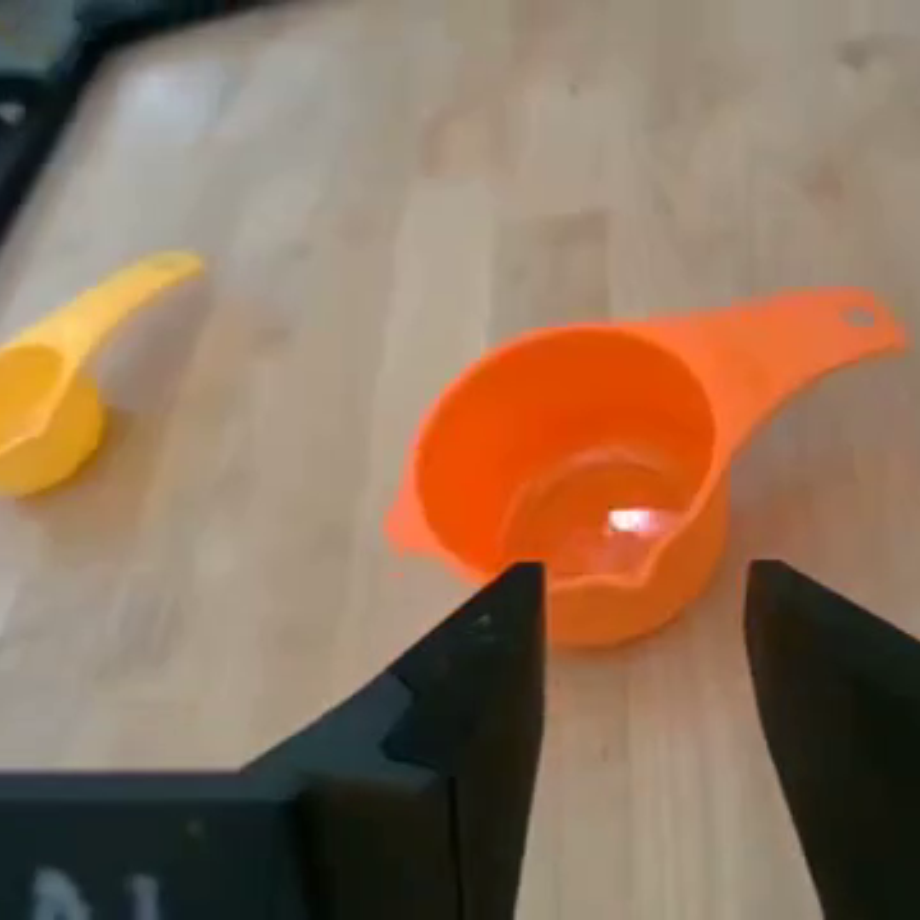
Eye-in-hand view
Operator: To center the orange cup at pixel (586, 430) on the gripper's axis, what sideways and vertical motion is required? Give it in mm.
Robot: left 7 millimetres; down 22 millimetres
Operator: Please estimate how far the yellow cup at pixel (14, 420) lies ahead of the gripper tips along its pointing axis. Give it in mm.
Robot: approximately 231 millimetres
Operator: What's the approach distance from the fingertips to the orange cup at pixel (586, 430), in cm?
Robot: approximately 15.2 centimetres
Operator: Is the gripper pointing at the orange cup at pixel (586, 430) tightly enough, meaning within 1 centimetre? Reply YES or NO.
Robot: NO
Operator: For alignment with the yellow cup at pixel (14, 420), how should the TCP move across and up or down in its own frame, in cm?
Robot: left 24.4 centimetres; down 4.3 centimetres
